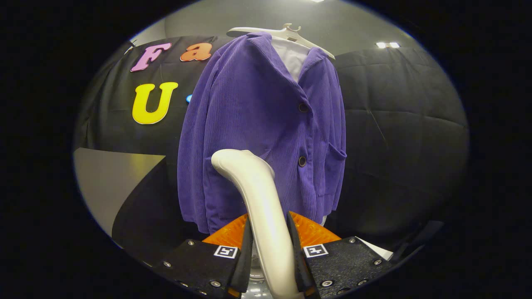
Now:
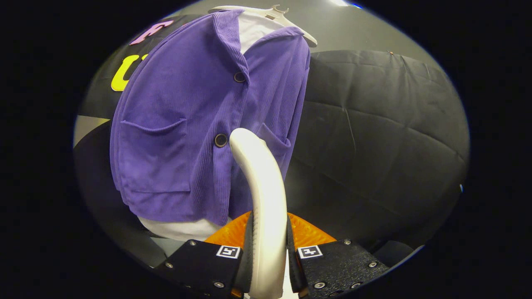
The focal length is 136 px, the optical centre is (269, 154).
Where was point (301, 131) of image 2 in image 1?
hidden
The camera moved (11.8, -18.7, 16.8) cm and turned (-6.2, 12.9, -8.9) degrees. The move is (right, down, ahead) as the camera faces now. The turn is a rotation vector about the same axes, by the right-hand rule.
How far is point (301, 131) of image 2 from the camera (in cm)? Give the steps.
In image 1: hidden, so can't triangulate
Depth by eye ≈ 69.6 cm
